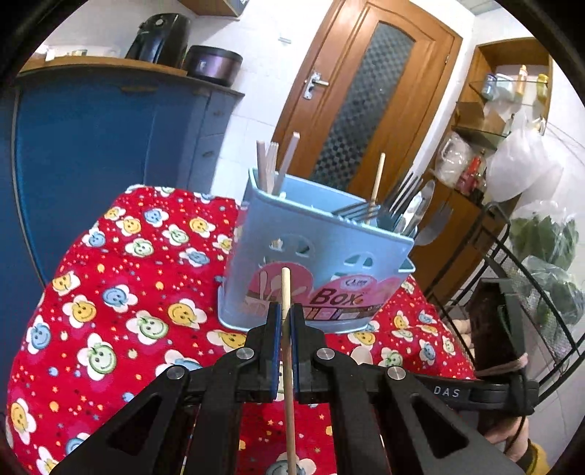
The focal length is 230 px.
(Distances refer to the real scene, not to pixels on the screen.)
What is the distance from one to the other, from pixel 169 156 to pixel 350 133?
1.01 metres

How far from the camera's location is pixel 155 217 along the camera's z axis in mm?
293

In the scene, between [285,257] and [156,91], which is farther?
[156,91]

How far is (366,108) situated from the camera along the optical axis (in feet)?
3.59

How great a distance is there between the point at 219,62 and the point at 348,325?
120.8 centimetres

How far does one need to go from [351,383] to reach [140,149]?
756 mm

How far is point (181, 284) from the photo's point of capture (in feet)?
0.74

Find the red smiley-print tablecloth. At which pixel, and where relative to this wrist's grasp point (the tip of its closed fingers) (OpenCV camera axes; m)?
[121, 278], offset (-0.181, -0.004, 0.065)

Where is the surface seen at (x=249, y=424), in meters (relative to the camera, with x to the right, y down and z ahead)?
(-0.029, 0.132, 0.133)

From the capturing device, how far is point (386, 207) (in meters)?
0.18

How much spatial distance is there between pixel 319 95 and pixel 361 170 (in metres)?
0.53

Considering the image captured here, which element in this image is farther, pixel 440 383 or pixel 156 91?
pixel 156 91

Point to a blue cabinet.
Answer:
(110, 146)

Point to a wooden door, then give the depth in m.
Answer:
(358, 91), 1.037 m

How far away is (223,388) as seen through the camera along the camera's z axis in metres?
0.06

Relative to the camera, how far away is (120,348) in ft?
0.43

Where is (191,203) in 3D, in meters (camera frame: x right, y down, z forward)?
(-0.162, -0.078, 0.348)

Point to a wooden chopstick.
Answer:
(287, 329)

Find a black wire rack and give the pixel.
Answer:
(512, 274)

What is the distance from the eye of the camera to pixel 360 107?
1092mm

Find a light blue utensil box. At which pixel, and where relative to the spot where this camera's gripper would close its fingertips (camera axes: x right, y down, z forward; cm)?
(314, 256), offset (2.0, -3.0, 3.7)

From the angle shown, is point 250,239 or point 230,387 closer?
point 230,387

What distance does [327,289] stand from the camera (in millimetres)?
188
